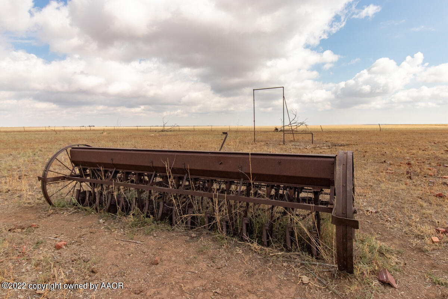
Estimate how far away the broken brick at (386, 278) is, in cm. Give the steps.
Edges: (380, 270), (396, 288)
True size ≈ 27.5 cm
Size in the image = √((396 - 380)² + (288 - 270)²) = 24 px
Focal length ≈ 260 px
Depth = focal length × true size / size in the image = 260 × 27.5 / 24 = 297.9 cm
